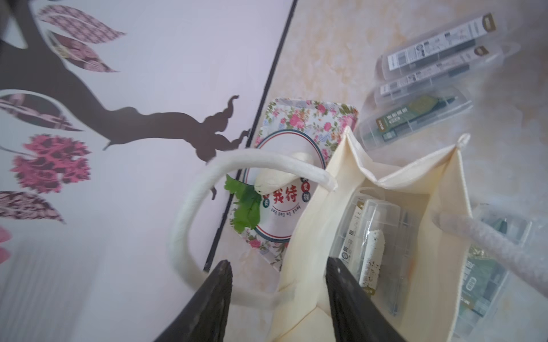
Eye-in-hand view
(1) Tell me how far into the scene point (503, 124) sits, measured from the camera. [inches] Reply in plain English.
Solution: From the viewpoint of this photo, point (503, 124) is 8.6 in away.
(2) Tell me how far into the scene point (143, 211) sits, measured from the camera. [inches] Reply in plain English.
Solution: From the viewpoint of this photo, point (143, 211) is 15.1 in away.
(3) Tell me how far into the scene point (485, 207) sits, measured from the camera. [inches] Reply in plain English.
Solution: From the viewpoint of this photo, point (485, 207) is 8.3 in away.
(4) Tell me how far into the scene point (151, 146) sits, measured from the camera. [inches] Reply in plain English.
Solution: From the viewpoint of this photo, point (151, 146) is 14.7 in away.
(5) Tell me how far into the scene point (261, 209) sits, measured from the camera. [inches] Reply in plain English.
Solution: From the viewpoint of this photo, point (261, 209) is 15.4 in away.
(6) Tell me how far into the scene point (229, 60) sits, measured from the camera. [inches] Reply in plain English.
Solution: From the viewpoint of this photo, point (229, 60) is 17.8 in away.
